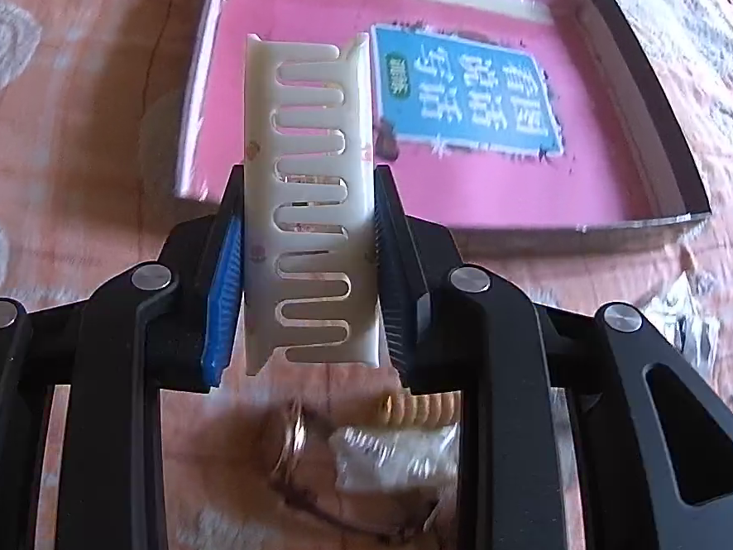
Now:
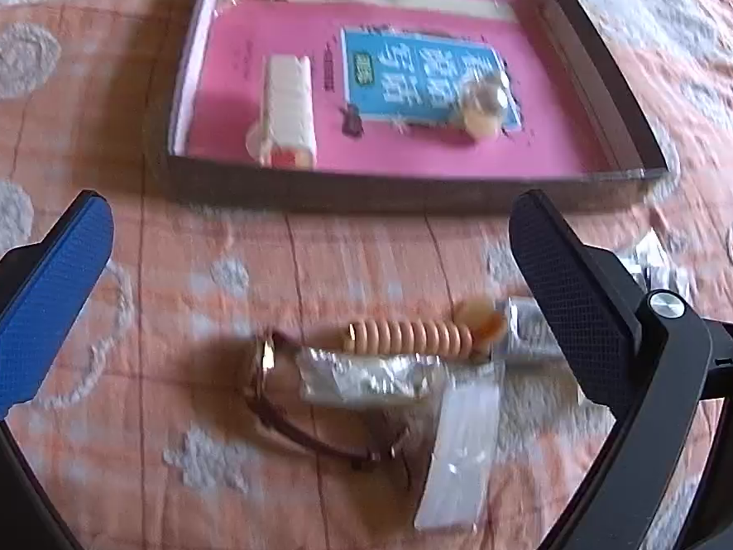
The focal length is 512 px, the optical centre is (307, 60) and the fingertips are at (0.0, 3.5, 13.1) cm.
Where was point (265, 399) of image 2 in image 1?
[293, 485]
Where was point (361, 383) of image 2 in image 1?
[405, 472]
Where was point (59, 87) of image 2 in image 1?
[37, 82]
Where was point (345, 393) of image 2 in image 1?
[386, 481]
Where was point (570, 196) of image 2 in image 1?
[614, 237]
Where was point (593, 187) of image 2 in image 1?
[641, 231]
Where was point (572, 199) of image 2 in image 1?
[614, 240]
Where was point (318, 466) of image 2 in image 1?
[343, 543]
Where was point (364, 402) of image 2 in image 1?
[405, 488]
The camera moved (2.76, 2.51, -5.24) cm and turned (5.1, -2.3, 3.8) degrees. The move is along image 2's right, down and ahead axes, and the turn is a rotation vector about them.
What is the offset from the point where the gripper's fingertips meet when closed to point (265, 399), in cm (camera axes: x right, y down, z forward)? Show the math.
Match in image 1: (293, 485)
Lens distortion: too large to triangulate
Estimated depth ≈ 17.5 cm
Right of the camera ≈ -1.7 cm
Down from the camera ≈ 13.9 cm
Offset = (right, down, depth) − fingertips = (-1.7, 13.9, 17.5) − (0.0, 3.5, 13.1) = (-1.7, 10.4, 4.4) cm
Is that point where the fingertips would close? no
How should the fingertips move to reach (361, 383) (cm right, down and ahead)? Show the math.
Match in image 1: (405, 472)
Lens distortion: too large to triangulate
Estimated depth ≈ 17.3 cm
Right of the camera ≈ 2.1 cm
Down from the camera ≈ 12.9 cm
Offset = (right, down, depth) − fingertips = (2.1, 12.9, 17.3) − (0.0, 3.5, 13.1) = (2.1, 9.4, 4.2) cm
Is that point where the fingertips would close? no
